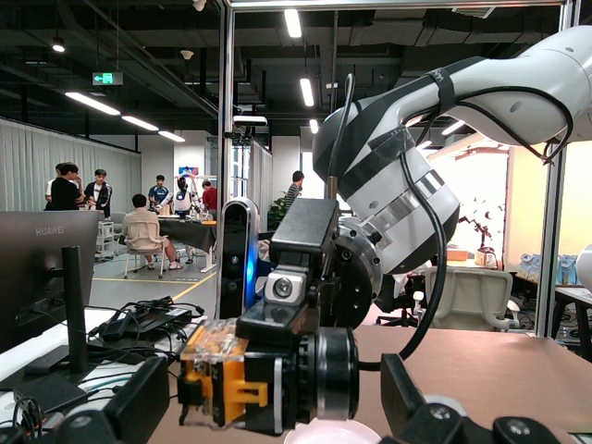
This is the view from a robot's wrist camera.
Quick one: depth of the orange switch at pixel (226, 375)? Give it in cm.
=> It's about 16.6 cm away.
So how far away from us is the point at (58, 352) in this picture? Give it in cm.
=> I'd estimate 101.7 cm.
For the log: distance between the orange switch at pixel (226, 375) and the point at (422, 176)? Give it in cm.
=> Around 26.0 cm.
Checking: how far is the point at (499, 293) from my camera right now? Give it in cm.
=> About 198.4 cm.
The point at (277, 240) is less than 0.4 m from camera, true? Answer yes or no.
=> yes
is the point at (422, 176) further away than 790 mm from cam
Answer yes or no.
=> no
